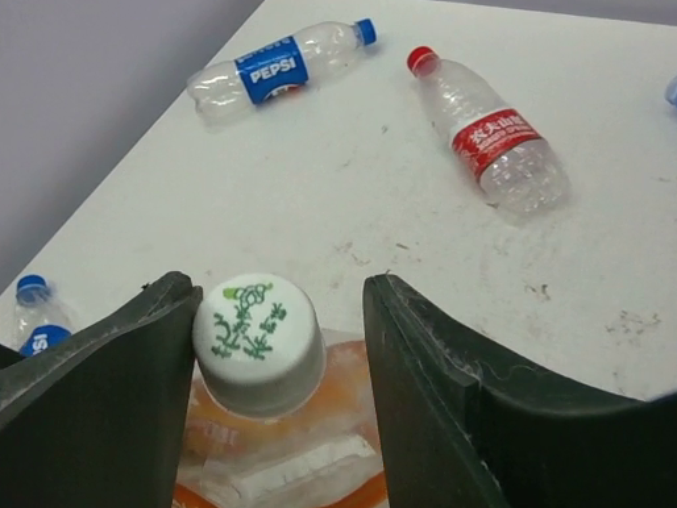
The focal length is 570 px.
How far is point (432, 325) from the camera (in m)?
0.10
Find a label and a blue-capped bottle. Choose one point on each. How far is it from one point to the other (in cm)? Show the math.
Label: at (270, 69), depth ≈ 67.0 cm
Blue-capped bottle: at (42, 323), depth ≈ 59.2 cm
Gap across the image ≈ 36.7 cm
Depth gap = 67.0 − 59.2 = 7.8 cm
Total distance = √(gap across the image² + depth gap²) = √(36.7² + 7.8²) = 37.5 cm
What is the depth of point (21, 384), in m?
0.07
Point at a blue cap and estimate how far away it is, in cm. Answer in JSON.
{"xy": [364, 24], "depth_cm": 68.4}
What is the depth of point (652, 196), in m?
0.48
